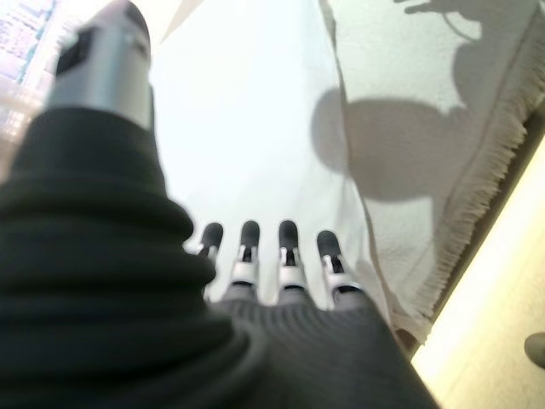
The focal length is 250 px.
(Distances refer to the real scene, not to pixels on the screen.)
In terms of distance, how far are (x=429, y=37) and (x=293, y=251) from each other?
372 mm

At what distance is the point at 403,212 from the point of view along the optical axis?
350 mm

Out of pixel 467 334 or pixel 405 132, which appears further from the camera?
pixel 467 334

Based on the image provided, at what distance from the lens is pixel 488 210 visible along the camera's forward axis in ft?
1.269

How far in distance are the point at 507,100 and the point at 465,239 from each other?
20.1 cm

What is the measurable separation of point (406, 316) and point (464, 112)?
0.302 m

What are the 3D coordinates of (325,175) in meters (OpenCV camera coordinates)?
(0.100, -0.042, 0.339)

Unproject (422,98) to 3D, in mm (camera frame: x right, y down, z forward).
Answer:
(228, -144, 337)

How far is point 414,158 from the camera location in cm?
34.5

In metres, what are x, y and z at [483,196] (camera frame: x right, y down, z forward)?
(0.340, -0.016, 0.371)

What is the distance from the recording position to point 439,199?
13.94 inches

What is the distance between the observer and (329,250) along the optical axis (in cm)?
15.8

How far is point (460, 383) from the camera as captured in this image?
0.469 m

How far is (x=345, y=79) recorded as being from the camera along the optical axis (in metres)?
0.359

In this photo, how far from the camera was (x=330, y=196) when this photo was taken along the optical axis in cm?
33.5

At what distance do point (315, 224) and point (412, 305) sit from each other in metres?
0.209

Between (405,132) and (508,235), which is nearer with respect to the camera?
(405,132)

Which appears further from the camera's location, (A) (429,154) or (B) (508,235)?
(B) (508,235)

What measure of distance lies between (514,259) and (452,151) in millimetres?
307

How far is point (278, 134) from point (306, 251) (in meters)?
0.174

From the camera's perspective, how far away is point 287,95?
0.380 metres
